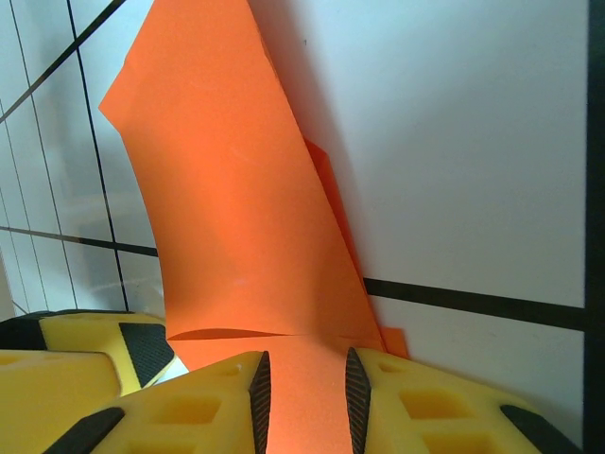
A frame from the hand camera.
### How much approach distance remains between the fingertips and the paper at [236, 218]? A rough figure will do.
34 mm

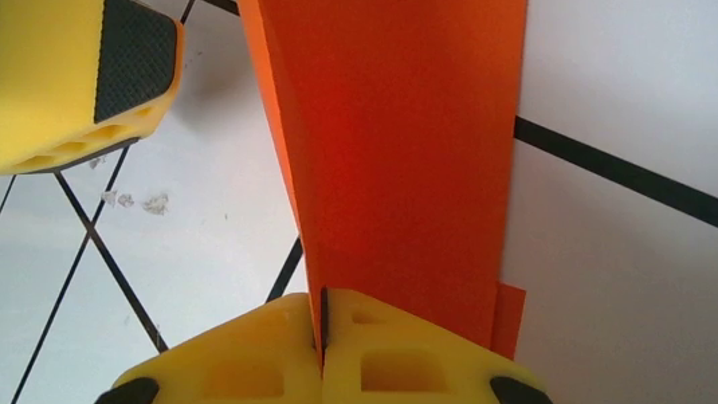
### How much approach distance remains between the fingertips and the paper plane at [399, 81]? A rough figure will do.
40 mm

